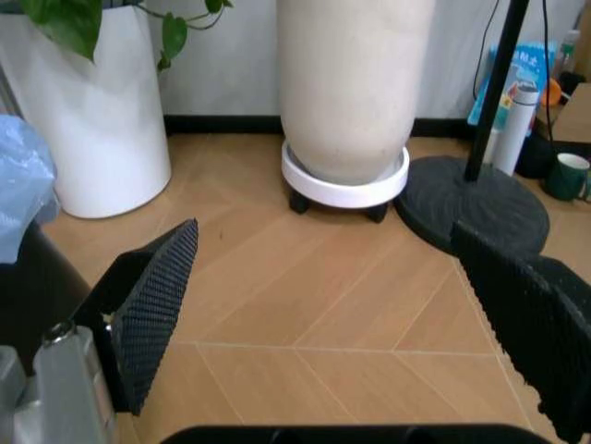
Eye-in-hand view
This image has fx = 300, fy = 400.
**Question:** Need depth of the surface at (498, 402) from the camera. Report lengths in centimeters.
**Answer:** 53.2

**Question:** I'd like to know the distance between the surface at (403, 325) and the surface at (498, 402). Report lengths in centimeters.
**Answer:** 18.8

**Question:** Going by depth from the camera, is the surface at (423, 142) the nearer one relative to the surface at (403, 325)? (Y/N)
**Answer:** N

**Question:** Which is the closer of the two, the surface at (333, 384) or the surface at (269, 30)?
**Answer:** surface at (333, 384)

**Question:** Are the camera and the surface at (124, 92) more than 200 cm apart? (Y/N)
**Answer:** N

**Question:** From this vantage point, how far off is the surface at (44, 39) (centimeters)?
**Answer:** 67.0

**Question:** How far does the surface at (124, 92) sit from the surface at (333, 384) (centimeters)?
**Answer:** 74.9

